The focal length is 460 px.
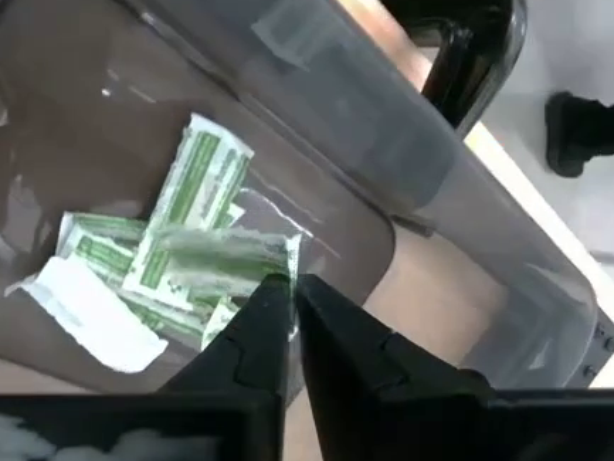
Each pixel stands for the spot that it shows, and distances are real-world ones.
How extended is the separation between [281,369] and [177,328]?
0.122 m

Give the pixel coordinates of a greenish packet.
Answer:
(211, 256)

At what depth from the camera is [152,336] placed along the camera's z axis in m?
0.173

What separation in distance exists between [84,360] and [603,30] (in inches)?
50.14

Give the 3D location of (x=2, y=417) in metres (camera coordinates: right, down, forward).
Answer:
(-0.022, 0.014, 0.031)

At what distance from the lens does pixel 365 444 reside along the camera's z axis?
0.064m

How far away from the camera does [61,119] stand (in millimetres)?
134

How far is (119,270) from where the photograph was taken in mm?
159

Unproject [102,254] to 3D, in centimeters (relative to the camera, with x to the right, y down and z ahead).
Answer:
(-7.1, 0.8, 15.5)

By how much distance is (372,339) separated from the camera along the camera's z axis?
0.074m

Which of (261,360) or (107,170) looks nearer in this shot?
(261,360)

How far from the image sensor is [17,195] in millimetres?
135

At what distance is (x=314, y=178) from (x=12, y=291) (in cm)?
11.7

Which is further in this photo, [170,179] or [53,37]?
[170,179]

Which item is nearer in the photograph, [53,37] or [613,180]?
[53,37]

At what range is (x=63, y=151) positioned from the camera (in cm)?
13.7

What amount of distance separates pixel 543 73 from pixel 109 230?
3.598ft

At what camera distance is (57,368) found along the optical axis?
0.524 feet
